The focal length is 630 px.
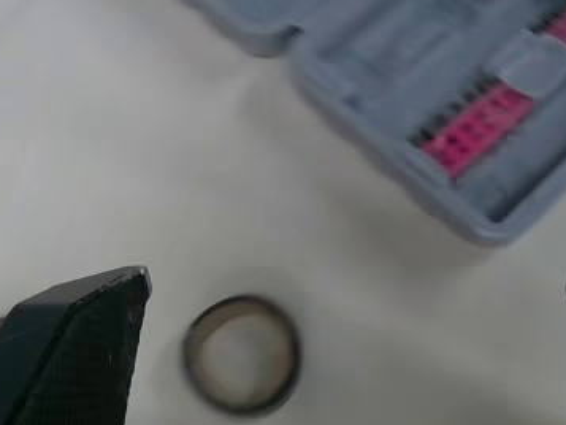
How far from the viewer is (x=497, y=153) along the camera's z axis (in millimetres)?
238

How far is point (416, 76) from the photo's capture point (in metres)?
0.25

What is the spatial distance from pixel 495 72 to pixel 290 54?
8.5 centimetres

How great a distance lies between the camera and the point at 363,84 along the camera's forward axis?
0.25 meters

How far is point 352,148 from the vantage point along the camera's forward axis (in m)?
0.26

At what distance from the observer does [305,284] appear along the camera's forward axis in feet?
0.76

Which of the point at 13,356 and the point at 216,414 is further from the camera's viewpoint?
the point at 216,414

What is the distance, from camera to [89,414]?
0.07m

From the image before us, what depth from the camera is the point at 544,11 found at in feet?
0.88

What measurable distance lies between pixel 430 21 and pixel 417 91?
3.3cm

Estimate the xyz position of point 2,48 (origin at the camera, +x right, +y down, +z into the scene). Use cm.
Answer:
(-13.0, -7.6, 29.6)

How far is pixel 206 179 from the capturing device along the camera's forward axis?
0.26 m

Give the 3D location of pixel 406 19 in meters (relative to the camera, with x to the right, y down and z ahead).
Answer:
(0.052, -0.081, 0.266)

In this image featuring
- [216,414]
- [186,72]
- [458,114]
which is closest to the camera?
[216,414]

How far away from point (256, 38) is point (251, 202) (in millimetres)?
75

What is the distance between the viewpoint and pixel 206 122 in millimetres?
268

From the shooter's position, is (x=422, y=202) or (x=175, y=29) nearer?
(x=422, y=202)

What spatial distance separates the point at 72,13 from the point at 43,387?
0.27 metres

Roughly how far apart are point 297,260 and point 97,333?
15.9 centimetres

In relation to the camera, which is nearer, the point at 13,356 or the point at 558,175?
the point at 13,356

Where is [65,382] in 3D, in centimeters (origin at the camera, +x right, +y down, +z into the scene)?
(-2.4, 1.9, 6.9)

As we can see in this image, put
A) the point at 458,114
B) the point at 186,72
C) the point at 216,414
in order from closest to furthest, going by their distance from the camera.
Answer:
the point at 216,414, the point at 458,114, the point at 186,72

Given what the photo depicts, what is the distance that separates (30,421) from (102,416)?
0.02 m
